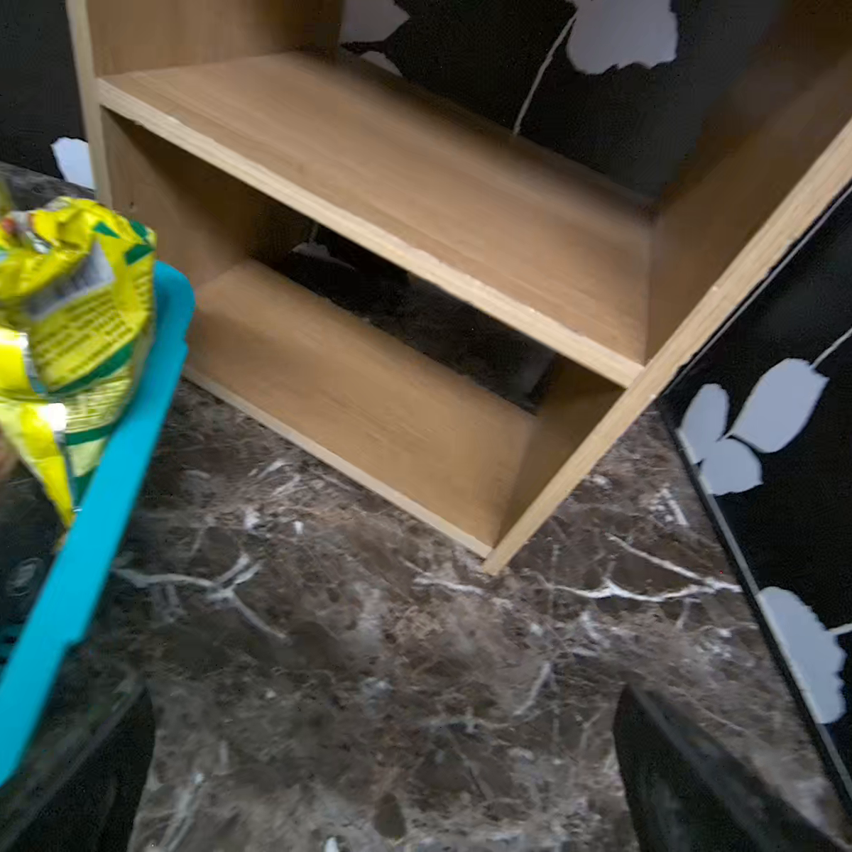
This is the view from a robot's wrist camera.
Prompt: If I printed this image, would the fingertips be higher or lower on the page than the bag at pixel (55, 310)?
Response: lower

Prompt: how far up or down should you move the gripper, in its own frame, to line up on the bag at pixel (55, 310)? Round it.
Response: 5 centimeters up

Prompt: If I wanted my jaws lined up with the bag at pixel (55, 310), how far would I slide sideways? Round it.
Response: 11 centimeters to the left

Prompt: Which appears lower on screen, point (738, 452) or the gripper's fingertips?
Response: the gripper's fingertips

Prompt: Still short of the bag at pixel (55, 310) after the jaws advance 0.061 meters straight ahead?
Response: yes

